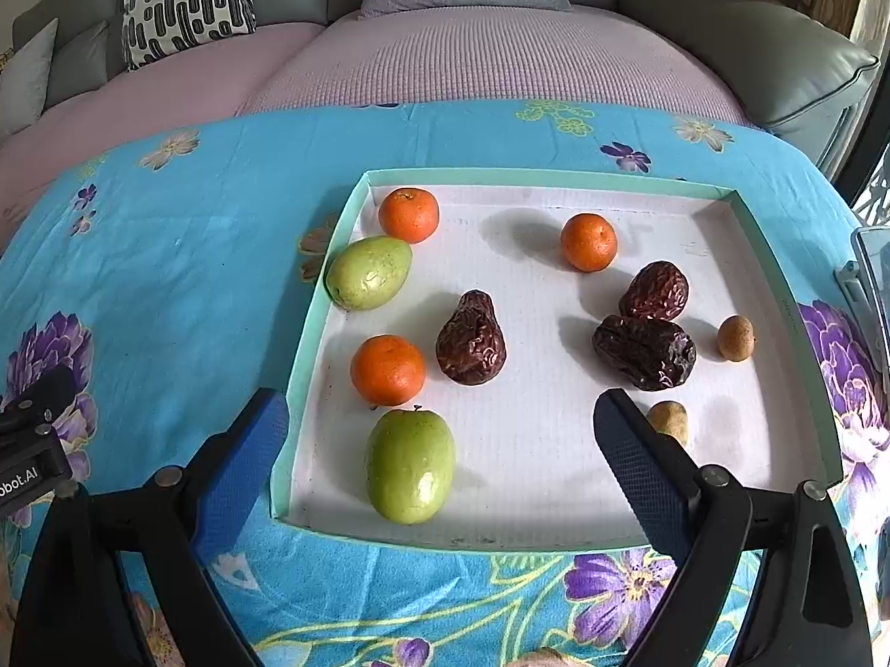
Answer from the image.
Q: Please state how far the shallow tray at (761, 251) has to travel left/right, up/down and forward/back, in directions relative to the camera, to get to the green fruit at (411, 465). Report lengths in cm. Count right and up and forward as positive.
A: [-23.8, -9.2, -7.3]
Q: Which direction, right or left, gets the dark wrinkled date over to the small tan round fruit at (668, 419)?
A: right
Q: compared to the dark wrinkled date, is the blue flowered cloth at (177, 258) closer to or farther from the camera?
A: farther
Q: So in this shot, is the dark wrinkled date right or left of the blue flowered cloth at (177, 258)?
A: right
